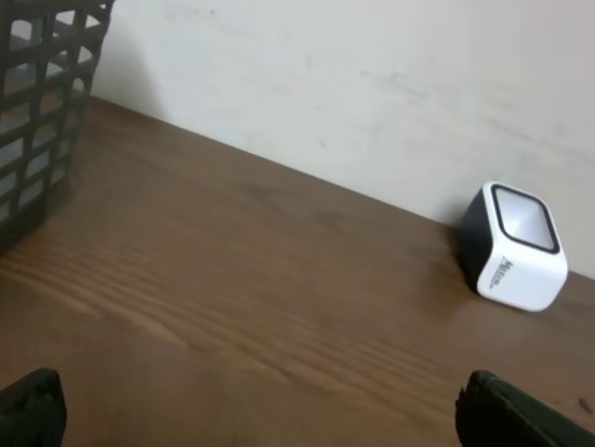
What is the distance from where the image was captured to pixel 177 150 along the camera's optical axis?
550 mm

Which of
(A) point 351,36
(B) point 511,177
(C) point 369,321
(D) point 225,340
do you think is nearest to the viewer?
(D) point 225,340

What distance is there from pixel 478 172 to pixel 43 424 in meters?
0.601

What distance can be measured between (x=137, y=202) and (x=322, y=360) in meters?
0.223

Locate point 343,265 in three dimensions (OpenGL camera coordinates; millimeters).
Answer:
(44, -41, -473)

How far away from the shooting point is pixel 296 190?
0.573m

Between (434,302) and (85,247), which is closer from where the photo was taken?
(85,247)

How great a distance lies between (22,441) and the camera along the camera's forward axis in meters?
0.076

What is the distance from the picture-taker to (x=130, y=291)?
1.114ft

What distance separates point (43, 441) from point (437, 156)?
1.898 ft

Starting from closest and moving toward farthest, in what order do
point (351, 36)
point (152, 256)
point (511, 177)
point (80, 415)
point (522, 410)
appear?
point (522, 410) → point (80, 415) → point (152, 256) → point (351, 36) → point (511, 177)

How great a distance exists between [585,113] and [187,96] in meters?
0.466

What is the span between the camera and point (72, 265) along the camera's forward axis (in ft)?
1.113

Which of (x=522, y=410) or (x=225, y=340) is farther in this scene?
(x=225, y=340)

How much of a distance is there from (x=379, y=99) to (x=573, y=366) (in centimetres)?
34.4

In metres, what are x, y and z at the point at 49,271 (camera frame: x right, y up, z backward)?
(-0.177, -0.034, -0.326)

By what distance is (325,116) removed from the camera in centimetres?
59.0

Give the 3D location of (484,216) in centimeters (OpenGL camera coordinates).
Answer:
(19.9, 0.7, -52.9)

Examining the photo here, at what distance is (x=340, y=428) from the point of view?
308 mm

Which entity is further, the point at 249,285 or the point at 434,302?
the point at 434,302

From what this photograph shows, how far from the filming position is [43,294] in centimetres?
30.7

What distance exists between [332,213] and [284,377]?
261 millimetres

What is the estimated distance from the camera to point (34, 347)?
0.271 m
